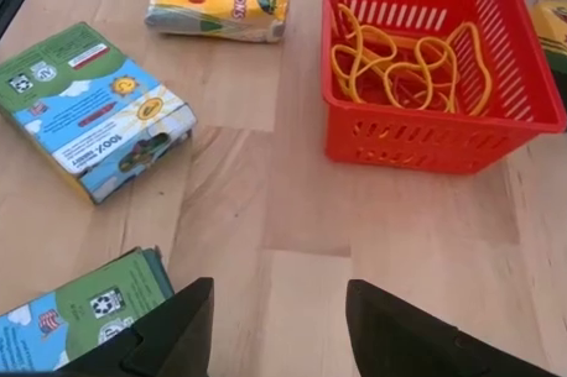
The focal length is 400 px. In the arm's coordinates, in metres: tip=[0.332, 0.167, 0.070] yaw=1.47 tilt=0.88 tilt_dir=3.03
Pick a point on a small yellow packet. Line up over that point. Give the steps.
Small yellow packet: pixel (249, 20)
Where the gripper would land: (268, 358)
Gap right in the image: about -0.010 m
Gap up in the image: about 0.213 m
Image right, in the arm's axes = (cos(yaw), sin(yaw)) = (cos(1.47), sin(1.47)) = (0.101, 0.995)
Image up, in the arm's axes = (-sin(yaw), cos(yaw)) = (-0.995, 0.101)
Move = gap right * image right + gap up * image up = -0.010 * (0.101, 0.995) + 0.213 * (-0.995, 0.101) = (-0.213, 0.012) m
Target = tip + move = (0.332, 0.167) + (-0.213, 0.012) = (0.119, 0.179) m
Length of the move = sqrt((-0.213)^2 + 0.012^2) = 0.213 m
Lined up already (within 0.02 m)? 0.213 >= 0.02, so no
